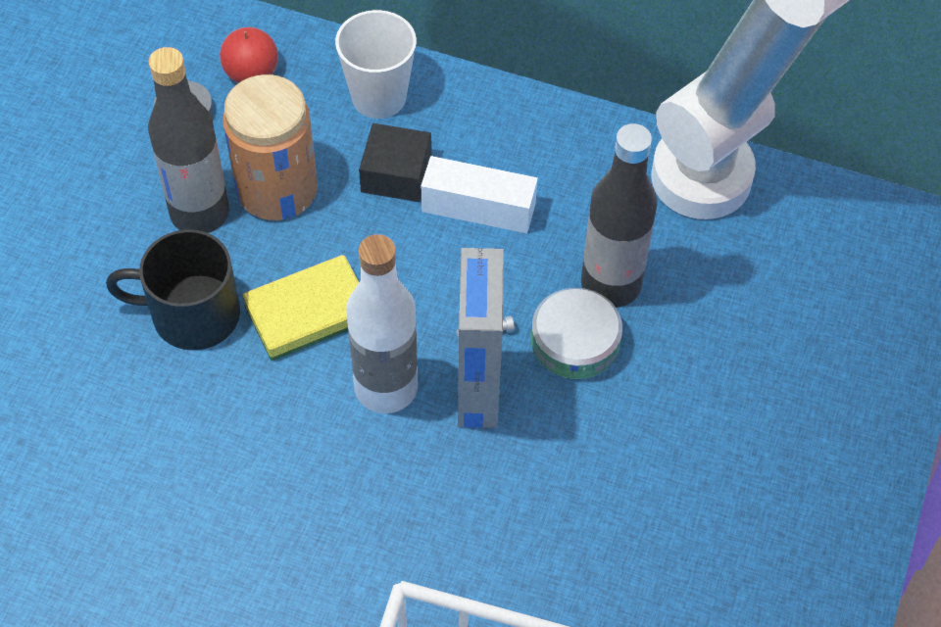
What distance is the bottle at x=185, y=148 from the camera at? A rough figure will do. -> Somewhere near 1.5 metres.
How distant is the jar at x=271, y=147 from the cup at x=376, y=51? A rough figure will do. -> 0.2 metres
What's the z-distance of the mug at x=185, y=280 from the camera? A rough figure will do. -> 1.6 metres, roughly.
How far from the camera would you say the jar at x=271, y=147 is? A rough figure will do. -> 1.6 metres, roughly.
What distance is the cup at x=376, y=51 from the camera at? A rough figure will do. -> Roughly 1.7 metres from the viewpoint.
